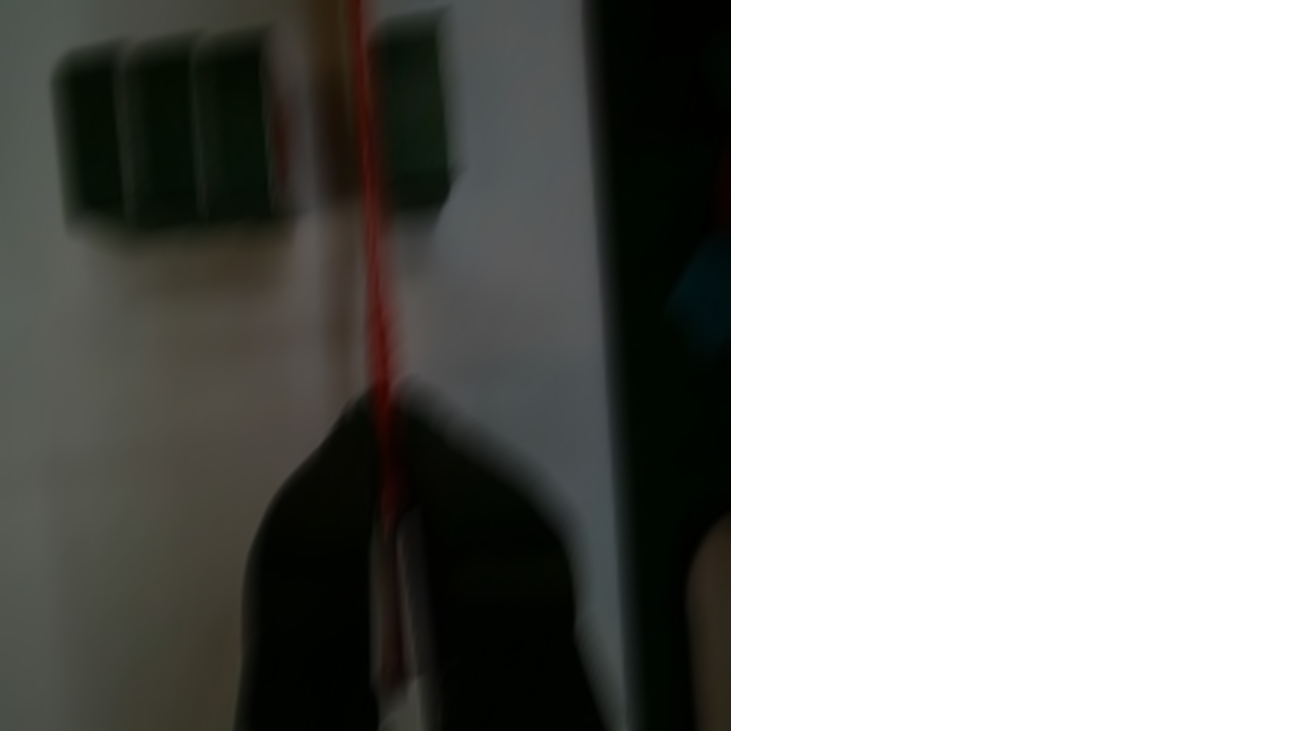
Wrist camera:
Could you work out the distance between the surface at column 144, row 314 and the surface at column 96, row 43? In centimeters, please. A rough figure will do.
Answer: About 9cm.
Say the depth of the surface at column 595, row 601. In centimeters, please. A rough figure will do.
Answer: About 19cm.
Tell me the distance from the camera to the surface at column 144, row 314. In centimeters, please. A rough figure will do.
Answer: About 19cm.
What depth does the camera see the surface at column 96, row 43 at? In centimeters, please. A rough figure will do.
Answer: About 19cm.
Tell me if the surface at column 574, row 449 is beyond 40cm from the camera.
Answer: No.
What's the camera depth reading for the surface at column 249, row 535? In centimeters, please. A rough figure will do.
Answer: About 19cm.
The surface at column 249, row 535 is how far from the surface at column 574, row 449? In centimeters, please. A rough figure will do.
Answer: About 14cm.
